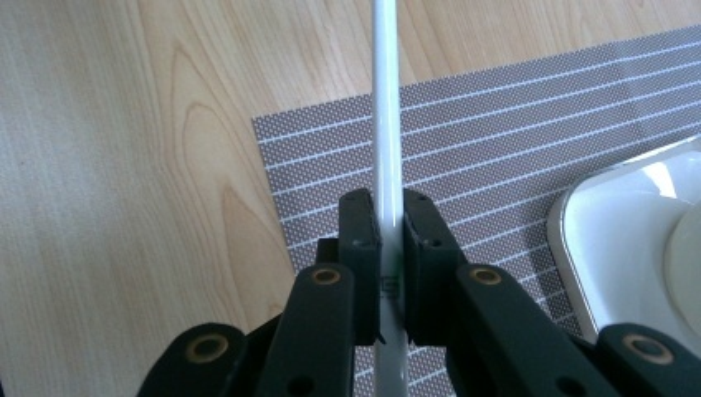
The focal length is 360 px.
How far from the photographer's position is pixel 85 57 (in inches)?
6.32

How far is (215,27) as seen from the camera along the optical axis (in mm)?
175

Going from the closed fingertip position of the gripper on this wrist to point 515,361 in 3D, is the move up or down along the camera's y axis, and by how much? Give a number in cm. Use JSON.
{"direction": "down", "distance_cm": 1.6}

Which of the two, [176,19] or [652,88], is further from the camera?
[652,88]

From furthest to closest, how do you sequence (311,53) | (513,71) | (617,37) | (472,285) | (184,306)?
1. (617,37)
2. (513,71)
3. (311,53)
4. (184,306)
5. (472,285)

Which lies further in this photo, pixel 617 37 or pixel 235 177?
pixel 617 37

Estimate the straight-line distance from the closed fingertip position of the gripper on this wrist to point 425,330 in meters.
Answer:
0.04

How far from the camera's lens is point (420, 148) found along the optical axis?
18.6 centimetres

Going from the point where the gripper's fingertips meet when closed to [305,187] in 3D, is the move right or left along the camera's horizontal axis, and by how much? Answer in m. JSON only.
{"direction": "left", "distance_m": 0.030}

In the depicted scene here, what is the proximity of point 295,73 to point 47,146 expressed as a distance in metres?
0.11

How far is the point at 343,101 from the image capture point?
181 mm

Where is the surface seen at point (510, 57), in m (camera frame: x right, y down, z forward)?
(0.092, -0.081, 0.206)

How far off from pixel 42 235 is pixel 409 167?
16.3 centimetres

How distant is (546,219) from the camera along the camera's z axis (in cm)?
19.3

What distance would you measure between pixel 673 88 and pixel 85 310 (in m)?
0.34

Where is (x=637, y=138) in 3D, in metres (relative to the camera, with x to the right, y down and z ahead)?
(0.173, -0.036, 0.214)

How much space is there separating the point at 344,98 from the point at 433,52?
0.06 meters

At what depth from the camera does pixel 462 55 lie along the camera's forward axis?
7.86 inches

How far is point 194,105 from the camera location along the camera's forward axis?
0.17 metres

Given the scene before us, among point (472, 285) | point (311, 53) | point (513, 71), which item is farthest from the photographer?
point (513, 71)

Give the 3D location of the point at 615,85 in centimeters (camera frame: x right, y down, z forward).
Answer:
(16.2, -6.8, 21.7)

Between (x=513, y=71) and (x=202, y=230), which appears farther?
(x=513, y=71)

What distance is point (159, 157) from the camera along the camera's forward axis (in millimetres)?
160

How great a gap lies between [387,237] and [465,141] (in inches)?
4.74

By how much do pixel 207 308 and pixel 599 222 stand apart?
0.21 meters

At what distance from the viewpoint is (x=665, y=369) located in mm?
50

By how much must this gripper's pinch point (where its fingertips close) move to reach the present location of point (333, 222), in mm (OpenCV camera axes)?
(-17, 5, 58)
